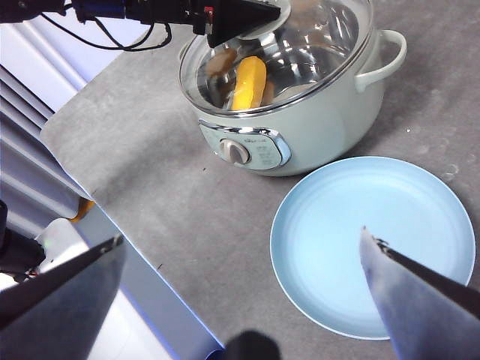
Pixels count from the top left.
**Scanning the photo bottom row first and moving up, which gets encountered later, the lid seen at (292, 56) or the knob?**
the lid

**If the robot collected items in top-down order as shown in the photo, which of the lid or the knob would be collected later?**
the knob

